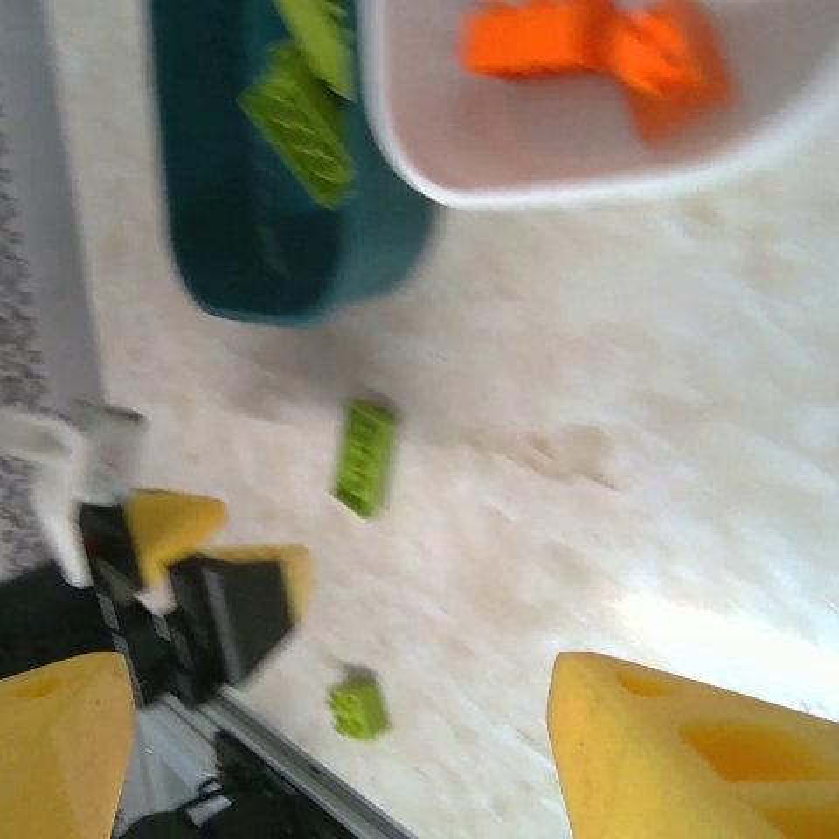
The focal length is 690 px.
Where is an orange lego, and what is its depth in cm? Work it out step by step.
Pixel: (542, 35)
Edges: (464, 39), (605, 39)
Apparent size = 605 - 464 = 141 px
Actual size ≈ 5.2 cm
Depth = focal length × actual size / apparent size = 690 × 5.2 / 141 = 25.4 cm
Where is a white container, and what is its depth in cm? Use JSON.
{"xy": [485, 144], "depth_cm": 28.1}
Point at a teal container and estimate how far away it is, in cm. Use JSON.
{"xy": [263, 257], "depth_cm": 42.1}
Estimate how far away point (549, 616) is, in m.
0.328
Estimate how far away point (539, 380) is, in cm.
30.6
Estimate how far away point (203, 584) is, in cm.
28.1
